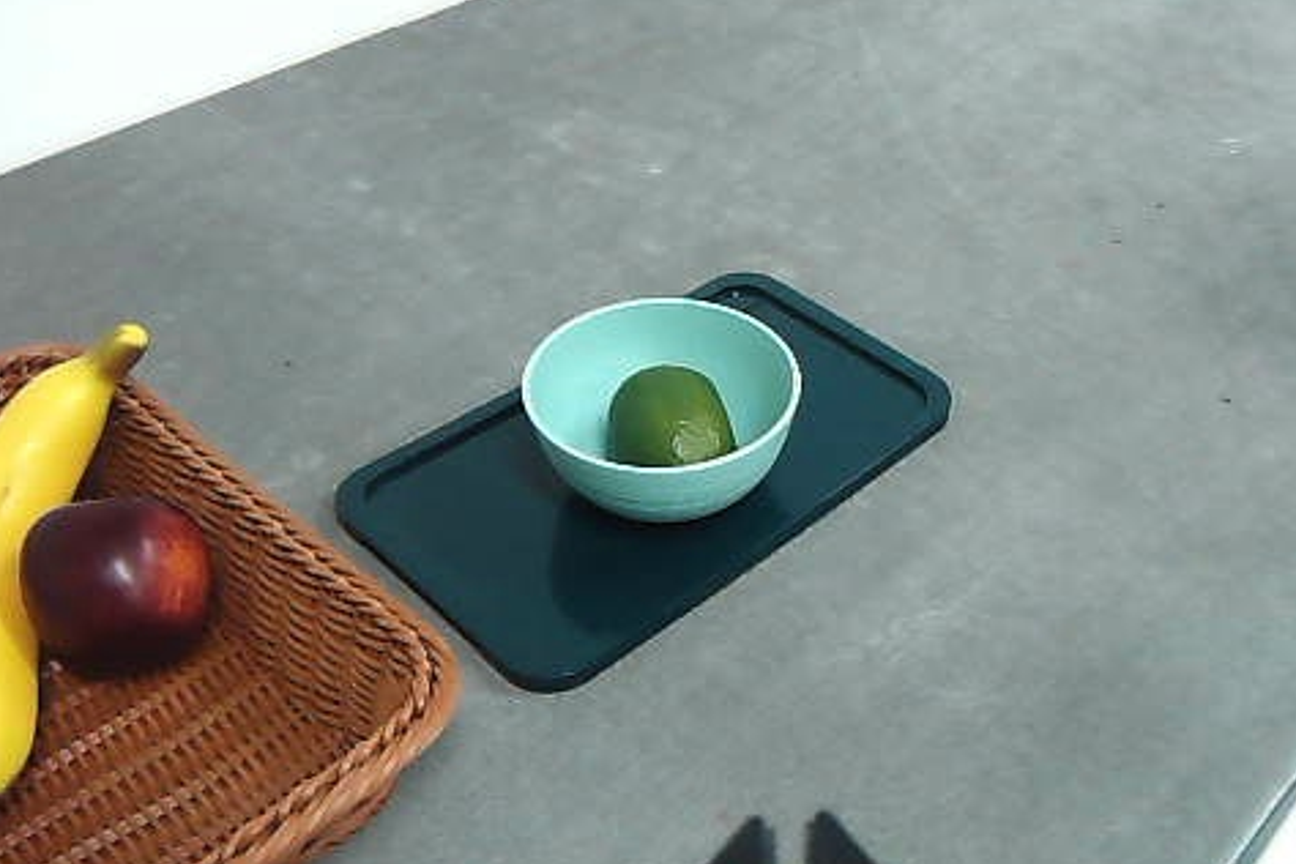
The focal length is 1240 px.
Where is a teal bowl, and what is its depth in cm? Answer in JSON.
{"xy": [572, 375], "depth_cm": 56.3}
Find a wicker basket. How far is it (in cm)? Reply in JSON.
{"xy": [184, 786], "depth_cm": 44.9}
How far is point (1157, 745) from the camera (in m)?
0.48
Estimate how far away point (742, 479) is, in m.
0.53
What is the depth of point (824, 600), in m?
0.53
